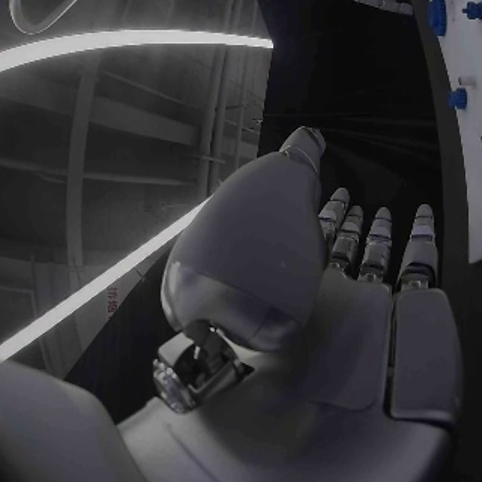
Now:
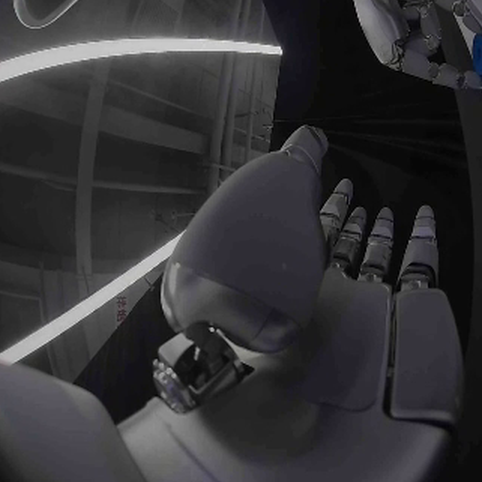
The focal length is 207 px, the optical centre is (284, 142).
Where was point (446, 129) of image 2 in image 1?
[432, 131]
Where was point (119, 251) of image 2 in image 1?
[110, 242]
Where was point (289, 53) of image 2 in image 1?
[280, 47]
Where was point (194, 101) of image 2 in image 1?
[185, 92]
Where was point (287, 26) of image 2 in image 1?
[279, 20]
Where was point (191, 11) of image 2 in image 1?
[183, 1]
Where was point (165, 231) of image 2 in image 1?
[156, 223]
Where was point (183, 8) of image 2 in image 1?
out of view
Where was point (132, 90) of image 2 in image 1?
[123, 81]
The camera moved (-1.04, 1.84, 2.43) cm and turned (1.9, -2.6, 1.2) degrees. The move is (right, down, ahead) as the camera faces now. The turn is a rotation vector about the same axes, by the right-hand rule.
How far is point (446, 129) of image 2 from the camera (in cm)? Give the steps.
Same point in image 1: (432, 131)
Lens distortion: too large to triangulate
Estimated depth ≈ 80.1 cm
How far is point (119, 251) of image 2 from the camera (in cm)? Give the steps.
Same point in image 1: (110, 242)
Lens distortion: too large to triangulate
Estimated depth ≈ 162.6 cm
